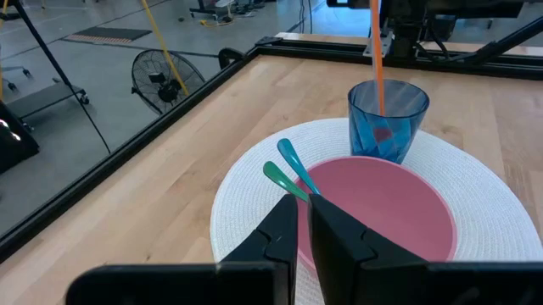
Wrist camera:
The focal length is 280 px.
**Question:** Which sits in front relative to the camera, the point at <333, 80> or the point at <131, 246>?
**Answer:** point at <131, 246>

**Question:** Estimate how far from the lens the point at <52, 44> is. Measure in cm.
**Answer:** 408.1

**Question:** depth of the point at <100, 146>
Measure in cm.
**Answer:** 211.0

**Question:** For this image, is the point at <212, 63> less than 200 cm away from the camera?
**Answer:** no

**Question:** In this picture, how far from the camera is the point at <438, 67>, in cm?
**Answer:** 58.3

**Question:** How far is the point at <156, 130> from me, looking through this camera, in cm?
**Answer:** 50.5

**Question:** I'd like to know the distance between the point at <333, 80> and the point at <100, 146>. Measure in cm.
**Answer:** 211.0

